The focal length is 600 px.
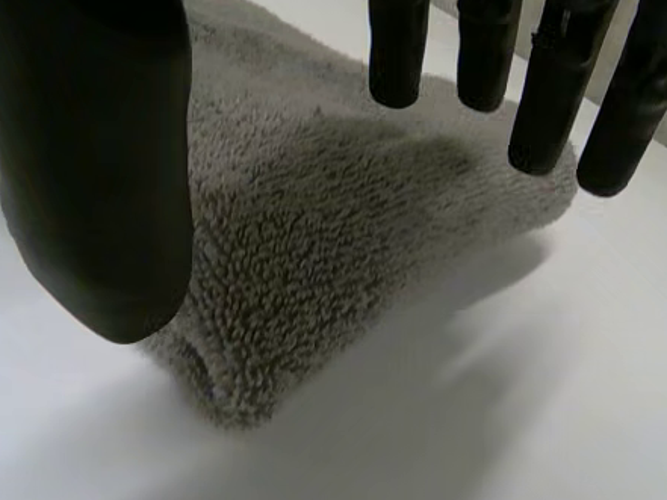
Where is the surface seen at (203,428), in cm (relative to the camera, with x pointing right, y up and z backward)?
(-3.2, -4.5, -15.0)

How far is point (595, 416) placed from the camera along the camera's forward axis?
199 mm

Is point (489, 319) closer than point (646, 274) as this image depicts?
Yes

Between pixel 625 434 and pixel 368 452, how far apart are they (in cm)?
9.9

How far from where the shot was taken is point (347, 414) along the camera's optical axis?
0.552 ft

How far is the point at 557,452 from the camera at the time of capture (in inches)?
7.11

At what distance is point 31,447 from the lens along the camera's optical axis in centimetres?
13.5

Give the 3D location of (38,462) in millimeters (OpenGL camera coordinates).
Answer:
(-65, -47, -133)

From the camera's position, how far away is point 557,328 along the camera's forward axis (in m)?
0.235

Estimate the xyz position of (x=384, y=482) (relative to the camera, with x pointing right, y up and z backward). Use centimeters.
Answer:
(1.4, -6.2, -15.4)

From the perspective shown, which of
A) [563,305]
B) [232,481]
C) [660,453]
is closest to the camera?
[232,481]

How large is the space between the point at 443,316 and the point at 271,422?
0.285 ft

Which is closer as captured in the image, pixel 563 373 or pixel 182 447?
pixel 182 447

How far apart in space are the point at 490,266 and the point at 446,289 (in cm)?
3.5

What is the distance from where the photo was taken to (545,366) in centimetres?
21.2

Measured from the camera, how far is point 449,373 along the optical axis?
0.640ft

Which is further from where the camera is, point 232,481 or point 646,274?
point 646,274

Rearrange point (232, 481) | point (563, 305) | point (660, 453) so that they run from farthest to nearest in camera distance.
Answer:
1. point (563, 305)
2. point (660, 453)
3. point (232, 481)

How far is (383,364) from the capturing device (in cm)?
18.7

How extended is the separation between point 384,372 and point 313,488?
0.048 metres

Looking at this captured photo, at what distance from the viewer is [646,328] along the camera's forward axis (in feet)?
0.837

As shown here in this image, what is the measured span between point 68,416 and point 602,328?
20.4cm

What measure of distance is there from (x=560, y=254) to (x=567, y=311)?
4.8 centimetres
